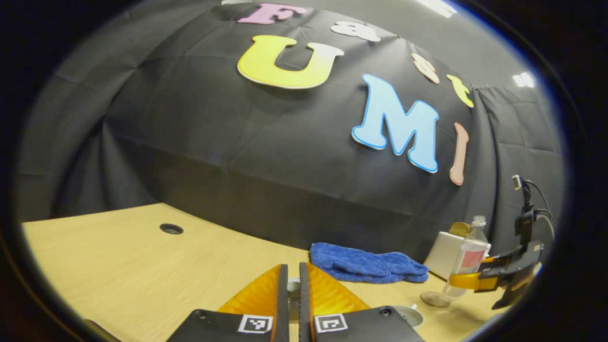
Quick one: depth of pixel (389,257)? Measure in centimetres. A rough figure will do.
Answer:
48 centimetres
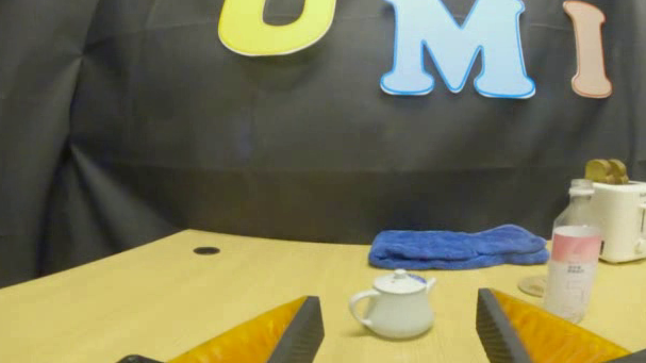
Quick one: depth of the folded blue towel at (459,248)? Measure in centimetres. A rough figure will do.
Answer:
62 centimetres
